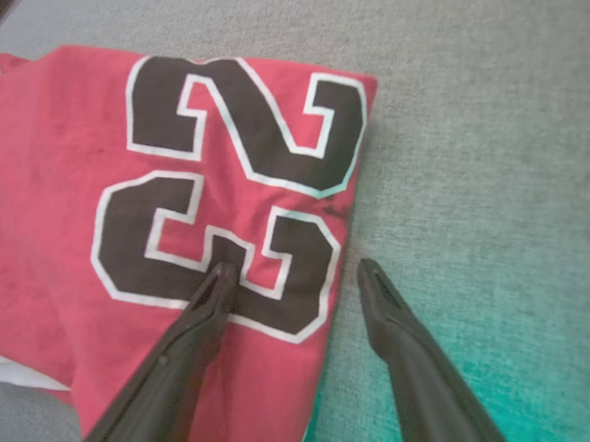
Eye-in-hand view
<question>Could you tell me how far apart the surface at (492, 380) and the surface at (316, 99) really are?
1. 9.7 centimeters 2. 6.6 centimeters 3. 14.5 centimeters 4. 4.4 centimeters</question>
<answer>1</answer>
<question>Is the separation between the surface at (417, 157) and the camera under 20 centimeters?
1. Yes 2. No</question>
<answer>1</answer>
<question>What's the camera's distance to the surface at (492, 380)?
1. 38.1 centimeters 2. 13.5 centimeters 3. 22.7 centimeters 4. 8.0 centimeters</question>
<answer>4</answer>
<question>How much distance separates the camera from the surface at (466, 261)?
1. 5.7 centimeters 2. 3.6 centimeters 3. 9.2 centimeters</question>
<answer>3</answer>
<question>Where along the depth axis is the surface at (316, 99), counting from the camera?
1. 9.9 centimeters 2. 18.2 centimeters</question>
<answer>1</answer>
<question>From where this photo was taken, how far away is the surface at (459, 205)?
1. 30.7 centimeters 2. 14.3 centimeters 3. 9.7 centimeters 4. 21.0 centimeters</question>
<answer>3</answer>
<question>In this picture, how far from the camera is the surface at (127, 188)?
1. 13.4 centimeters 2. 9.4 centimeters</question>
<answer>2</answer>
